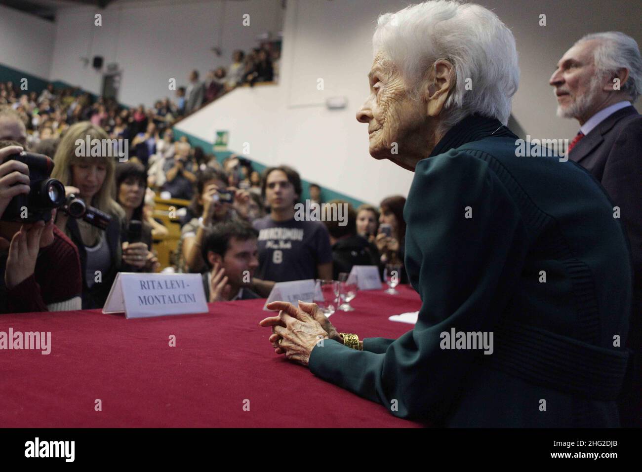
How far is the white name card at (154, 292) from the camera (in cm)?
156.8
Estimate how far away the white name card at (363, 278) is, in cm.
299.6
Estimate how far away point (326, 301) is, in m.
1.66
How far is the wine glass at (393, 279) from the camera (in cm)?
287.8
